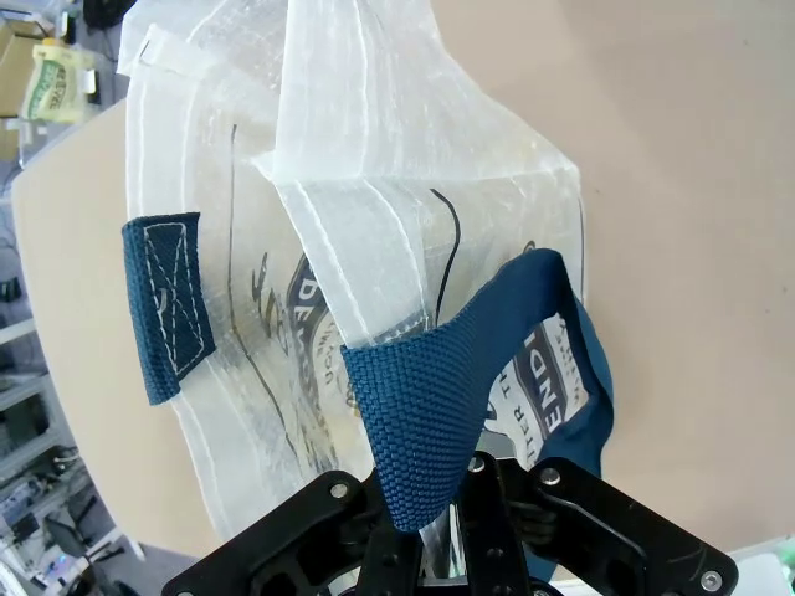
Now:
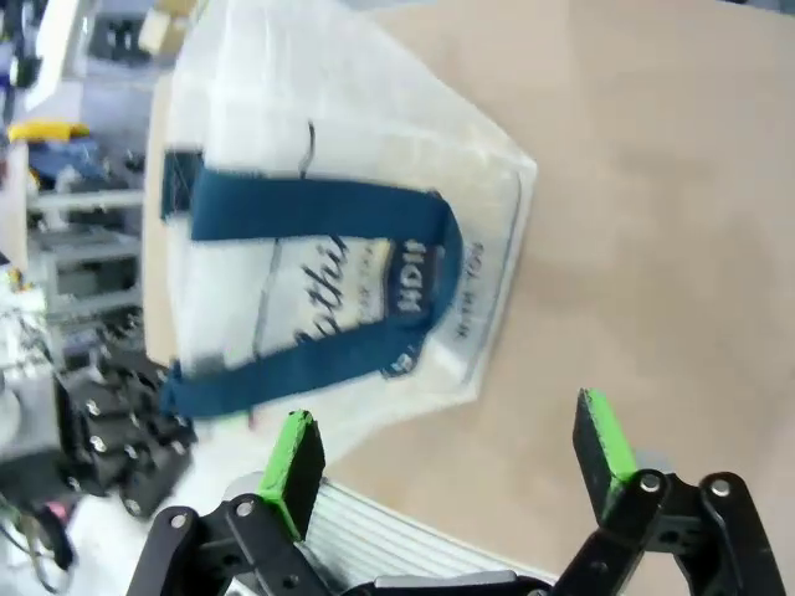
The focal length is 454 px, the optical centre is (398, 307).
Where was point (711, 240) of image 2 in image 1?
[757, 194]
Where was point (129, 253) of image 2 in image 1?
[32, 392]
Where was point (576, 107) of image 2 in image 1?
[594, 86]
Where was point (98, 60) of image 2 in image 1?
out of view
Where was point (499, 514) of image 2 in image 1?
hidden
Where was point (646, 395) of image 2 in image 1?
[736, 365]
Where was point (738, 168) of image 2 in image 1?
[760, 116]
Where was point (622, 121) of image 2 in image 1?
[646, 91]
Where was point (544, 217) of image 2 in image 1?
[595, 220]
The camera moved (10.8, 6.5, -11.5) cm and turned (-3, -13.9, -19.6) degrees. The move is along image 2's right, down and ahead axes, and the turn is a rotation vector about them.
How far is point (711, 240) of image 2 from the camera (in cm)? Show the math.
Same point in image 1: (757, 194)
Lens distortion: too large to triangulate
Depth ≈ 31.1 cm
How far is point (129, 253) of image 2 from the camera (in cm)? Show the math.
Same point in image 1: (32, 392)
Lens distortion: too large to triangulate
Depth ≈ 200.6 cm
